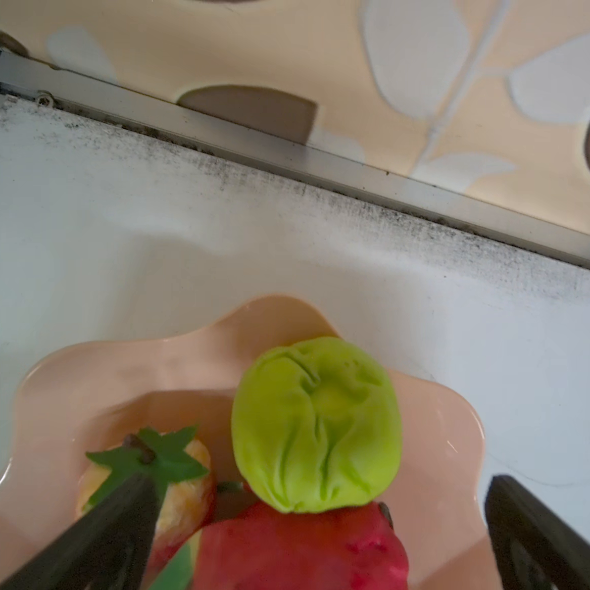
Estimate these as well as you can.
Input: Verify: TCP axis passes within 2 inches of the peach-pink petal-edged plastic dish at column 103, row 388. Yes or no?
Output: No
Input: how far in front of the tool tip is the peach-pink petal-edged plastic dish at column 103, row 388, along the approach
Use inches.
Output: 2.2 inches
